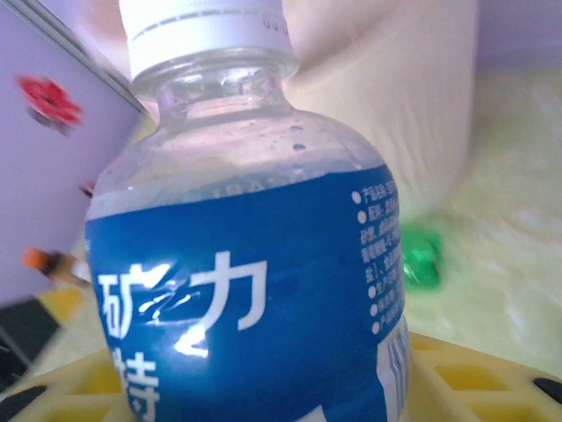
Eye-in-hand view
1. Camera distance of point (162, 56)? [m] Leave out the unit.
0.067
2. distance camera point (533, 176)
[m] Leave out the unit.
0.334
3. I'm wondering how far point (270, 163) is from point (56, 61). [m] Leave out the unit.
0.796
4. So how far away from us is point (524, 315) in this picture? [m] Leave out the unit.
0.291
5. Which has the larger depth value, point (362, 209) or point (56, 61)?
point (56, 61)
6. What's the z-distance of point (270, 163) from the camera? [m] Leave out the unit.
0.061
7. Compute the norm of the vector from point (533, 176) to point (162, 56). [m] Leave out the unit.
0.380
